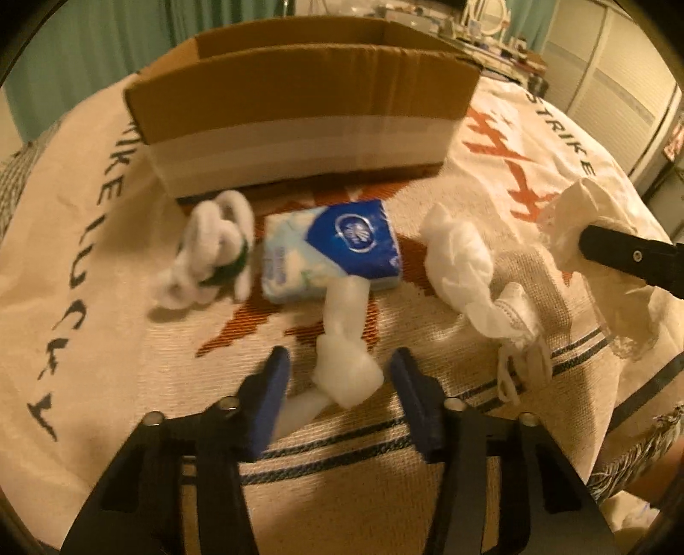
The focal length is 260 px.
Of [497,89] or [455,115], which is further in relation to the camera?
[497,89]

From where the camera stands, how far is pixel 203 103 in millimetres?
96

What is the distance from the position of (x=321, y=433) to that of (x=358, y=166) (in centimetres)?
16.0

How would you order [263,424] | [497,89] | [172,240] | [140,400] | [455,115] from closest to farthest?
[263,424], [140,400], [455,115], [172,240], [497,89]

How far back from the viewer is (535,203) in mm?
207

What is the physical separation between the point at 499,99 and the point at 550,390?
1.674ft

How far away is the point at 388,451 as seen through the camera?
10.3cm

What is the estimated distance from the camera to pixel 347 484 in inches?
3.75

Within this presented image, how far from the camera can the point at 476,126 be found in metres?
0.268

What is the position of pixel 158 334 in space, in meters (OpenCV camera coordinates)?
(-0.106, 0.028, 0.127)

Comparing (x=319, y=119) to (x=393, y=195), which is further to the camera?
(x=393, y=195)

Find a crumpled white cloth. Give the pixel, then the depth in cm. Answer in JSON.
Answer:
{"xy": [466, 261], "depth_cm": 11.3}

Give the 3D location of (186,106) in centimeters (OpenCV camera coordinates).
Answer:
(-7.7, -9.2, 9.3)

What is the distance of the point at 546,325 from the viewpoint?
126 millimetres

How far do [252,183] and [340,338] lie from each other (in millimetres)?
113

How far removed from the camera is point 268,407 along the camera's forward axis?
0.079m

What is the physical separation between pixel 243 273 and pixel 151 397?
9.0 centimetres

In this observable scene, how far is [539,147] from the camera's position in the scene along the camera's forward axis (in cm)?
28.4
